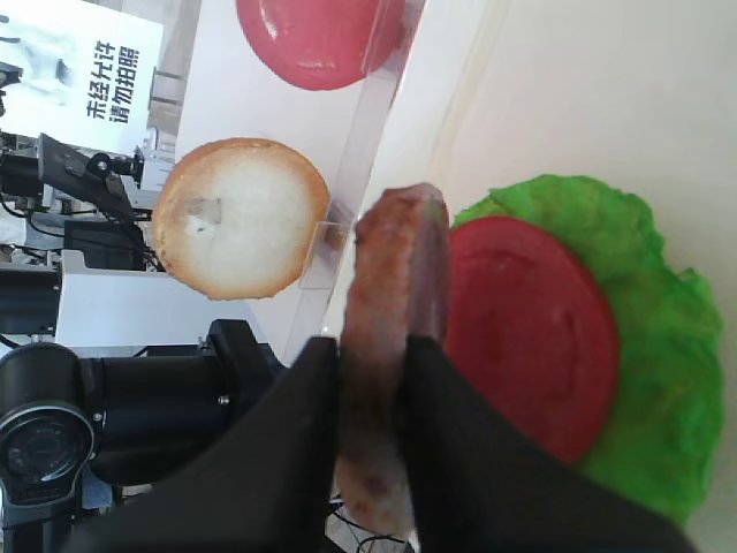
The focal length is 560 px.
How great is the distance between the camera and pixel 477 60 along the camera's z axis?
236 millimetres

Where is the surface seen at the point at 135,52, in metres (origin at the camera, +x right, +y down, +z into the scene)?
(-1.081, -0.941, 2.592)

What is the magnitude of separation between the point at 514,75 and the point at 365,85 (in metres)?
0.08

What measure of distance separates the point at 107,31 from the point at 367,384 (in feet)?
9.35

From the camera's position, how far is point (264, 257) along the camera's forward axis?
31.7cm

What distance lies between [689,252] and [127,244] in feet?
9.26

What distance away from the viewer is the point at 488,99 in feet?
0.75

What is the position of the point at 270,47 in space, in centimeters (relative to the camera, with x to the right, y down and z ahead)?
(-4.6, -9.6, 25.7)

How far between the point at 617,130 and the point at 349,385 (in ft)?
0.41

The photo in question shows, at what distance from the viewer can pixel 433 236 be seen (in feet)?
0.44

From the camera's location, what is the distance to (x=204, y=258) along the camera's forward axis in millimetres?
300

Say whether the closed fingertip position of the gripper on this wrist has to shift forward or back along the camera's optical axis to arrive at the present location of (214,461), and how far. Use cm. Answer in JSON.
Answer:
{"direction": "back", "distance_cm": 5.0}

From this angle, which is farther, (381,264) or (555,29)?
(555,29)

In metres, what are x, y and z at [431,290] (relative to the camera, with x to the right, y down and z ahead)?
(0.014, 0.008, 0.133)

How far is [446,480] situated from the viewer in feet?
0.23

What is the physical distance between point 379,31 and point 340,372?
7.64 inches

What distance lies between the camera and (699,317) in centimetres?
13.5

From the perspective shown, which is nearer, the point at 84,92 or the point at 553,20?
the point at 553,20

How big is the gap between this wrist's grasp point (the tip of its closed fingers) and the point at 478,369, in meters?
0.07

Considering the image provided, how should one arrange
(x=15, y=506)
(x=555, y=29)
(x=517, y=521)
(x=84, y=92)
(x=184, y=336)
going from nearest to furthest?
1. (x=517, y=521)
2. (x=555, y=29)
3. (x=15, y=506)
4. (x=184, y=336)
5. (x=84, y=92)

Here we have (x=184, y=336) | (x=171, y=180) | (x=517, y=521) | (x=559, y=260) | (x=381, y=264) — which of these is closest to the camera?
(x=517, y=521)

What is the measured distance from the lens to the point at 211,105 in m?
0.57

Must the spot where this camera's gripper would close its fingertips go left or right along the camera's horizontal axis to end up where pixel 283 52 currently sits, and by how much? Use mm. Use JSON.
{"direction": "left", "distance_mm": 40}

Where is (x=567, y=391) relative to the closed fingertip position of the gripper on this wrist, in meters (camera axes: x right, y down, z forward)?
(0.055, 0.012, 0.034)

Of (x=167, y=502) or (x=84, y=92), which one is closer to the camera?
(x=167, y=502)

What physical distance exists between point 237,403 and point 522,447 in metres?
0.38

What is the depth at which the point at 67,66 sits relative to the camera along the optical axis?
8.205 ft
